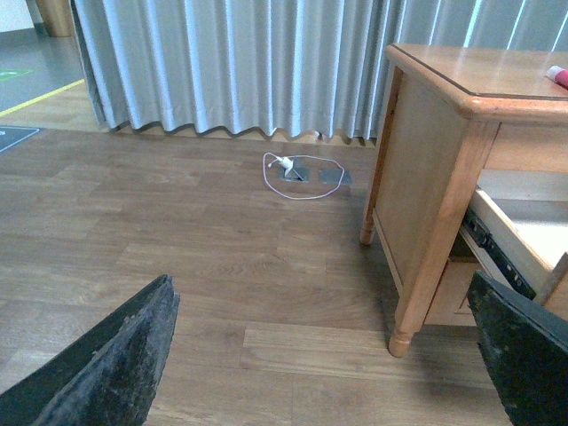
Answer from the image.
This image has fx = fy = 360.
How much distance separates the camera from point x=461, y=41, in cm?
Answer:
roughly 141.0 centimetres
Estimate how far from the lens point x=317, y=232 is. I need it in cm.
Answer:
roughly 106.9 centimetres
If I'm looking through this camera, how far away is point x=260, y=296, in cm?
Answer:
roughly 84.0 centimetres
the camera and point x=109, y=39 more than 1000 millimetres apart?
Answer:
yep
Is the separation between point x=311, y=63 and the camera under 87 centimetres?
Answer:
nope
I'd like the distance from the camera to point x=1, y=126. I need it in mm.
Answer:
roughly 1679 millimetres
